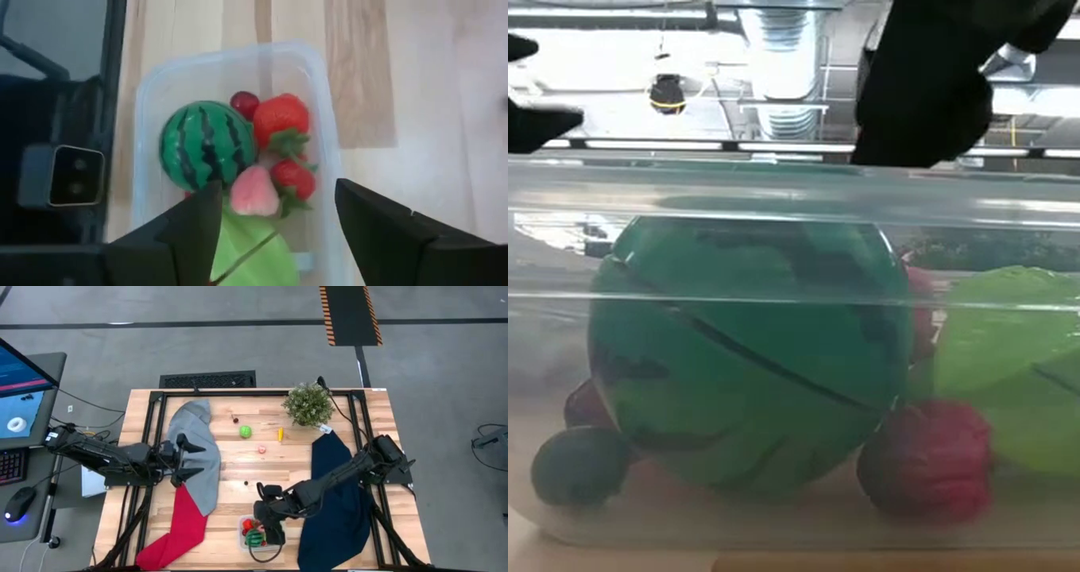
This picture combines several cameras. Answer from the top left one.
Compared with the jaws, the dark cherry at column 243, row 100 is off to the left.
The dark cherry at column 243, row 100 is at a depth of 18.4 centimetres.
